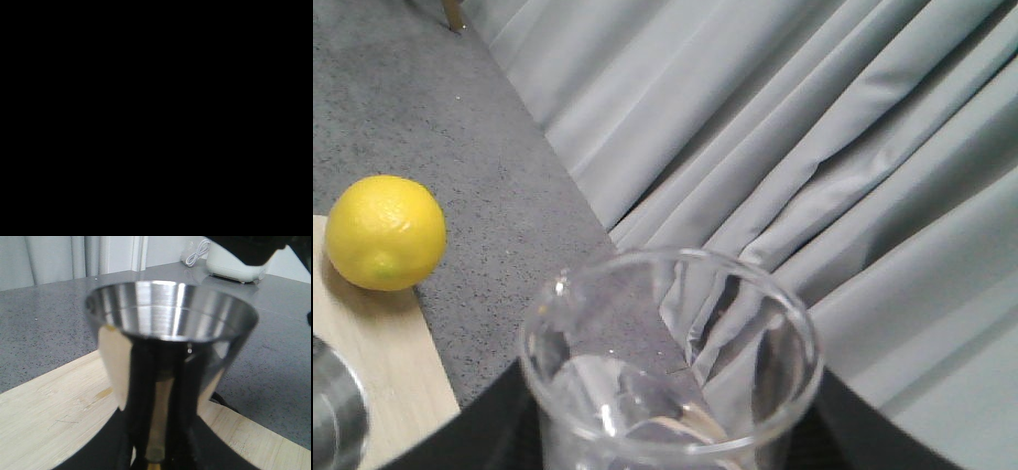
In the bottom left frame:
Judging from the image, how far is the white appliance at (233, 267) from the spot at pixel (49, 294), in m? ~0.62m
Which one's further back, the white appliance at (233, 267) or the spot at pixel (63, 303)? the white appliance at (233, 267)
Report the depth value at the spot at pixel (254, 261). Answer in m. ~0.10m
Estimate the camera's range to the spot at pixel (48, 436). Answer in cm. ~20cm
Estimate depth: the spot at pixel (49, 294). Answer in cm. ~53cm
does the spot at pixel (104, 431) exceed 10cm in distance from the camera no
